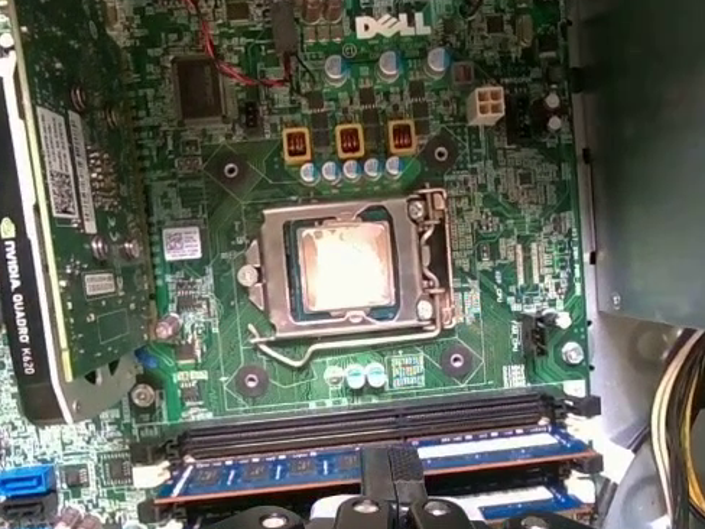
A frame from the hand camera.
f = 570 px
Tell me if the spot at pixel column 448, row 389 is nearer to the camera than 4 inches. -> no
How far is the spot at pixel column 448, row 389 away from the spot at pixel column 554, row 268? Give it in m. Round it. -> 0.06 metres
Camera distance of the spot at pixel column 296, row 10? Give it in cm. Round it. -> 20 centimetres
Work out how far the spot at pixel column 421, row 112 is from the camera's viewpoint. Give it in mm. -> 206 millimetres
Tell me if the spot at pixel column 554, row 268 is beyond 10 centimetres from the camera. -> yes
